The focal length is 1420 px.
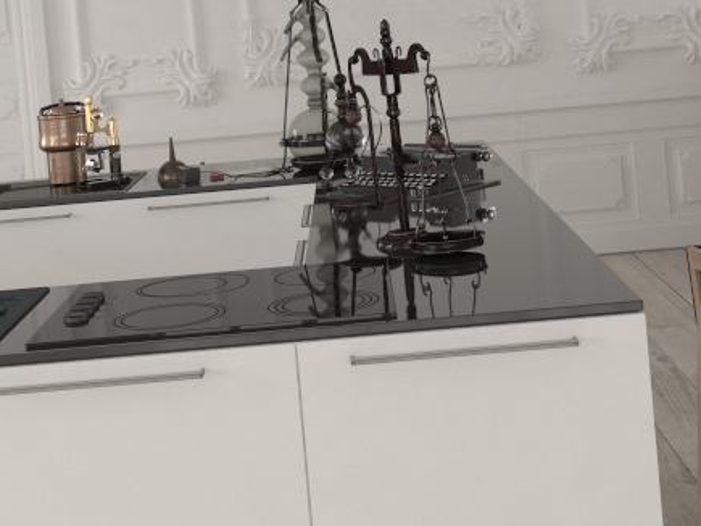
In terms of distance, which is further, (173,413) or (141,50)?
(141,50)

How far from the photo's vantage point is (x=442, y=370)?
2.41 metres

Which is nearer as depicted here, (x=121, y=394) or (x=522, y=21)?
(x=121, y=394)

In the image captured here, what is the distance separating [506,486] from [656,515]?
0.25 m

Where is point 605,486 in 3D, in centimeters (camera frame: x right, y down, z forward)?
(42, 36, 244)

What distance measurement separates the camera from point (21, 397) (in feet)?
7.91

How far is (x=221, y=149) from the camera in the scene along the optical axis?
7.30 meters

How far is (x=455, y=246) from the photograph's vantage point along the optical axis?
289cm

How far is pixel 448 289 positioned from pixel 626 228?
494 centimetres

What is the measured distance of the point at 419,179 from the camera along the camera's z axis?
3819 mm

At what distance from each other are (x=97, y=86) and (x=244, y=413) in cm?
507

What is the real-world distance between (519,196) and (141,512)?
1.53m

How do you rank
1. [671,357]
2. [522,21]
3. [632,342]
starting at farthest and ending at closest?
[522,21]
[671,357]
[632,342]

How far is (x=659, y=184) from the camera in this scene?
24.1 ft

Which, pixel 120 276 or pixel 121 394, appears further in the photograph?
pixel 120 276

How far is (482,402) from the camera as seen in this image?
7.93 ft

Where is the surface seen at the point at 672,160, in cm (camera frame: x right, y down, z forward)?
(165, -52, 734)

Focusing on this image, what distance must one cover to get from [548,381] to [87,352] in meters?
0.76

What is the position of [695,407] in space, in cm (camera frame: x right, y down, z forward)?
(112, 46, 480)

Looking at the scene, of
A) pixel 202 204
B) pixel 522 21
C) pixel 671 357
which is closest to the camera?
pixel 202 204

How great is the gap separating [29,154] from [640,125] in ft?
10.3

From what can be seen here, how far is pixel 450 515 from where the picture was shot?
245cm

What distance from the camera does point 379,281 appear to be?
2.70 meters
